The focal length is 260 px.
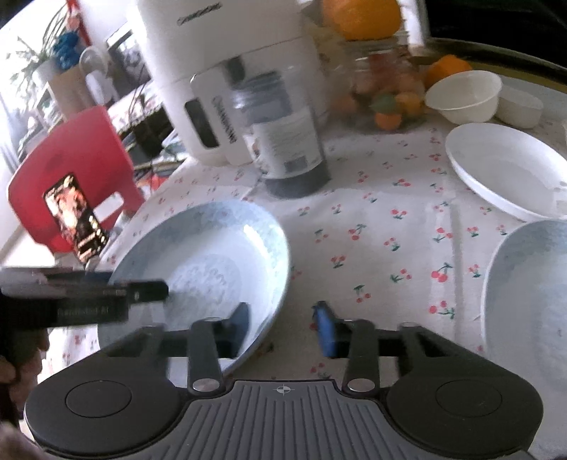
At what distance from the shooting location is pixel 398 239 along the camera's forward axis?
0.622 feet

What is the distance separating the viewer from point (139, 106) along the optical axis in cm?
67.2

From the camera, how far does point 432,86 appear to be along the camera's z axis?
0.919ft

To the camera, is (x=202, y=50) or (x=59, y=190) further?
(x=59, y=190)

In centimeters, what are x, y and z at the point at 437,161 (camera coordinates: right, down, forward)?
(16.3, -9.0, 23.9)

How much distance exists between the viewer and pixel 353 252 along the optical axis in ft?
0.637

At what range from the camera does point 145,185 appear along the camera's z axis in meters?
0.954

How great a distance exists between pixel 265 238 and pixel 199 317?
0.077 meters

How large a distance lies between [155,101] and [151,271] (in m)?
0.650

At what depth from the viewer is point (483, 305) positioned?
0.360 feet

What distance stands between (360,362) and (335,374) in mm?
83

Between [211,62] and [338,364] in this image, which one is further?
[211,62]

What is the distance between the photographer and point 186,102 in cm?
27.8

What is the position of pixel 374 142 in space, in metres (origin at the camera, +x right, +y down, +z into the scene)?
(0.108, -0.125, 0.291)

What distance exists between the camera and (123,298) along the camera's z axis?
0.477 ft

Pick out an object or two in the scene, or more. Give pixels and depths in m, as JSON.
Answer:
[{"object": "white plate", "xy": [503, 170], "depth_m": 0.210}]

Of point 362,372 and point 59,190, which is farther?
point 59,190

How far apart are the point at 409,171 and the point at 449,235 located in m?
0.092
